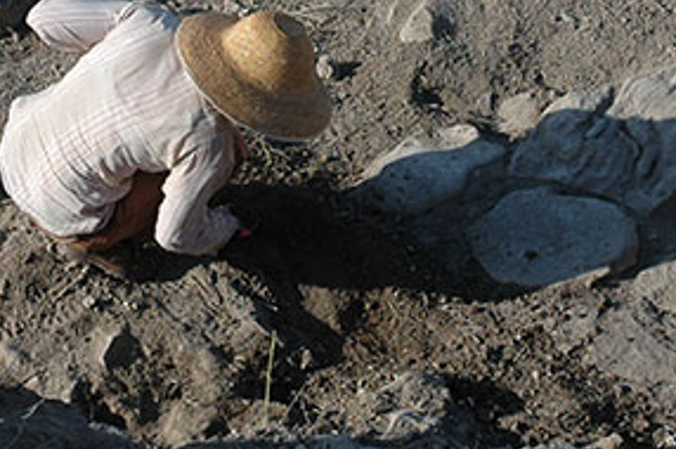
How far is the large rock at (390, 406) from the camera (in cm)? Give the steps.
Opposite edges: (342, 422), (452, 395)
Physical size ≈ 31.3 cm
Size in pixels = √((452 − 342)² + (422 − 395)²) = 113 px
Focal length ≈ 1570 px
Distance = focal length × physical size ÷ size in pixels = 1570 × 31.3 ÷ 113 = 434.9 cm
